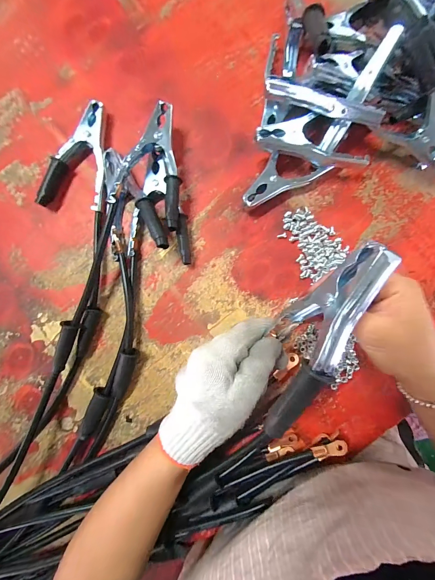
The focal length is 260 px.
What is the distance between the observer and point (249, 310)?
1.098 ft

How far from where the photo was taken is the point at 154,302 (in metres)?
0.336

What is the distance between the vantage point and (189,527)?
287mm

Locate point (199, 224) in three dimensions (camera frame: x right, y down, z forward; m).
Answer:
(-0.023, -0.085, 0.337)

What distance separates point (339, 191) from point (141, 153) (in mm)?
256

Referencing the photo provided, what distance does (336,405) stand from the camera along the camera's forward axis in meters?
0.328

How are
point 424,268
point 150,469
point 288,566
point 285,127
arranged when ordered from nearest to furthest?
point 288,566, point 150,469, point 285,127, point 424,268

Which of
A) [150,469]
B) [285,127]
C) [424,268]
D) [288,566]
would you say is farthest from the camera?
[424,268]

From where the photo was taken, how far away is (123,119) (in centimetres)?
34.0

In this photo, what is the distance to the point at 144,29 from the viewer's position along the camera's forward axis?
35.4cm

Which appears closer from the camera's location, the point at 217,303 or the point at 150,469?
the point at 150,469

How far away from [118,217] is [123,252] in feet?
0.159

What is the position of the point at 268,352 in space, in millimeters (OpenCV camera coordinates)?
(43, 53, 221)

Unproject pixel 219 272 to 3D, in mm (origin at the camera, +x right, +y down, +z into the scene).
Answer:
(3, -23, 336)

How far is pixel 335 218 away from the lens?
339mm

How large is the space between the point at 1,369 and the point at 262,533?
35.6cm

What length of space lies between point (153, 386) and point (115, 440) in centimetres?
8.4

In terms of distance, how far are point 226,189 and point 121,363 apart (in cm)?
25.6

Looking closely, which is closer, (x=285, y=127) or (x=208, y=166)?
(x=285, y=127)

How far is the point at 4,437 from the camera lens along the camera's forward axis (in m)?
0.335

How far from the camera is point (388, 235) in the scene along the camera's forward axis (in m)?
0.337

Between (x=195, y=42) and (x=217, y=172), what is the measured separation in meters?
0.182
